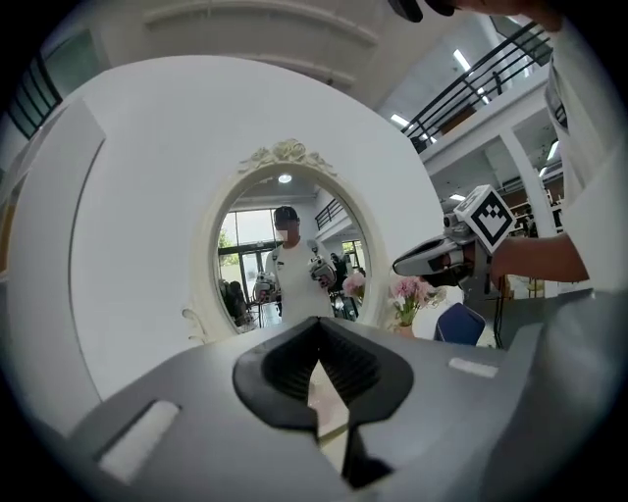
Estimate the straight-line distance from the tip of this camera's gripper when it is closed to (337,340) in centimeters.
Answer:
2.7

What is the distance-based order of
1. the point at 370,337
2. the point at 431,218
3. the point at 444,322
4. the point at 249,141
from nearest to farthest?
the point at 370,337
the point at 249,141
the point at 444,322
the point at 431,218

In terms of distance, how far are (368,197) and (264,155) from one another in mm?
361

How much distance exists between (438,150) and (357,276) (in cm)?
290.8

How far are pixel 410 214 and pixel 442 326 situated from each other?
0.57 meters

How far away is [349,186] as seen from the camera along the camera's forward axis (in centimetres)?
44.8

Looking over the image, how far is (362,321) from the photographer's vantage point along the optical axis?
16.16 inches

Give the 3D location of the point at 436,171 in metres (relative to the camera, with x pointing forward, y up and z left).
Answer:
(2.006, 1.399, -2.124)

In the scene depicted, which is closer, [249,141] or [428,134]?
[249,141]

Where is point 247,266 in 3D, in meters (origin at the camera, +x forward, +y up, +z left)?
(0.359, -0.041, 0.174)

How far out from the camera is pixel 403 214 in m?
0.56

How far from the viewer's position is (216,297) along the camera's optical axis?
0.917 ft

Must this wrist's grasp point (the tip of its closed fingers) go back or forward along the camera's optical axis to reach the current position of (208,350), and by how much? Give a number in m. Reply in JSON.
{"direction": "back", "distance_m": 0.054}

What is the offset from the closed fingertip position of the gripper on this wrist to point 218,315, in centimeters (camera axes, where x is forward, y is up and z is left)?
(15.5, -8.4, 21.2)

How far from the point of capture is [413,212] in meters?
0.60

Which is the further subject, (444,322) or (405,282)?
(444,322)

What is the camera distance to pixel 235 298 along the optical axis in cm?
32.6

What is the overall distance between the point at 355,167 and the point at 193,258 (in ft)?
1.87

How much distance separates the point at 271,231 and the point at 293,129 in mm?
366

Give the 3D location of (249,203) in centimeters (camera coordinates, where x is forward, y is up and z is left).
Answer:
(37.3, 12.7, 17.9)

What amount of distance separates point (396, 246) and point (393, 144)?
25.00 inches

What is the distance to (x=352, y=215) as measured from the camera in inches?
18.36

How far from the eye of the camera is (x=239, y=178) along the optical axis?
33.2 centimetres

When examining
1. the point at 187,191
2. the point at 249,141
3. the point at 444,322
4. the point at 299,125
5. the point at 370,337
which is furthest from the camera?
the point at 444,322

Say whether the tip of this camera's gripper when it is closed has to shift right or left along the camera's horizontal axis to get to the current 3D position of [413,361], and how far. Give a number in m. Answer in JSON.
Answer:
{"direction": "right", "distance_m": 0.036}

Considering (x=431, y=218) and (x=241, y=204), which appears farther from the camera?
(x=431, y=218)

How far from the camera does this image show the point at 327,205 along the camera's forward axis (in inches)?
17.83
